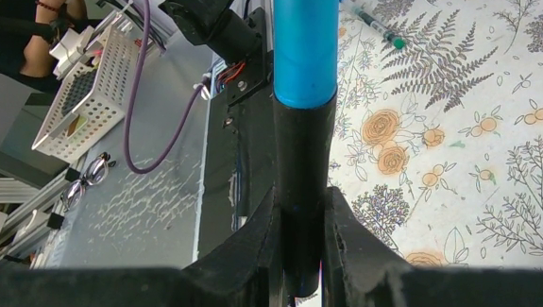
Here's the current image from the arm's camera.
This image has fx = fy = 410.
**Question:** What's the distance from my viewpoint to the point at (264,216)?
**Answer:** Approx. 0.11 m

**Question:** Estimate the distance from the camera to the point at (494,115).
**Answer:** Approx. 0.30 m

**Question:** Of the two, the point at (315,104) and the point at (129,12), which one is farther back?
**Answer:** The point at (129,12)

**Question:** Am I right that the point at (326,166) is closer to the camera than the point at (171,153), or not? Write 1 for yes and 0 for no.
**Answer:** 1

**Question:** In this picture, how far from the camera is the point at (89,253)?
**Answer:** Approx. 0.64 m

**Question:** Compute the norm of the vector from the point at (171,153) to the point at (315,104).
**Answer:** Approx. 0.55 m

